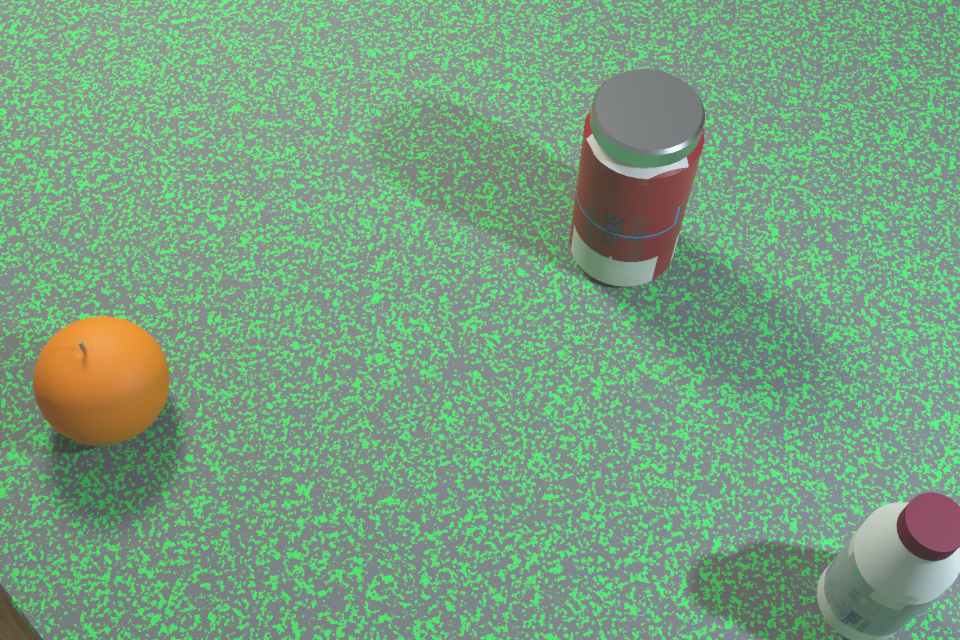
**Camera distance of the jar at (635, 175) in m? No need to be exact. Return JSON.**
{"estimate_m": 0.65}

**Along the viewing direction, how far away is the point at (607, 136) in m? No need to be exact. Return JSON.**
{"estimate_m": 0.64}

**The bottle at (892, 567) is less than 0.3m from camera, true? Return JSON.**
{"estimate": false}

